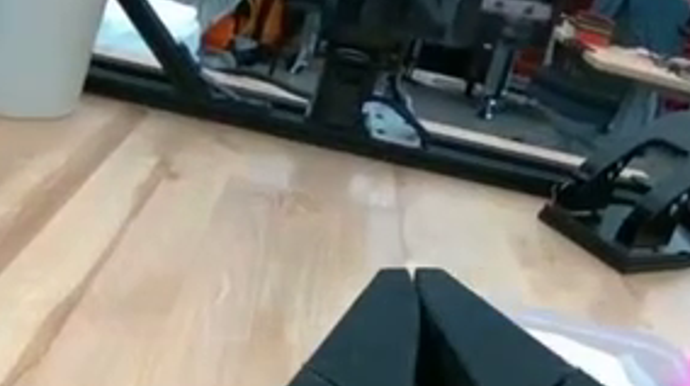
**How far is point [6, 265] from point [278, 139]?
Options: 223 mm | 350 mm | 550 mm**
350 mm

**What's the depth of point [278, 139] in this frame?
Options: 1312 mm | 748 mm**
748 mm

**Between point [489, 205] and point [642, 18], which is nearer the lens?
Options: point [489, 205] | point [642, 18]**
point [489, 205]

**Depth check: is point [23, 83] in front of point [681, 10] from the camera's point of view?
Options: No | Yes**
Yes

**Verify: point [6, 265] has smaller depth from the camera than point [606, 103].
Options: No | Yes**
Yes

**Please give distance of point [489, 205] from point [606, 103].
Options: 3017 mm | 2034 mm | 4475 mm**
3017 mm

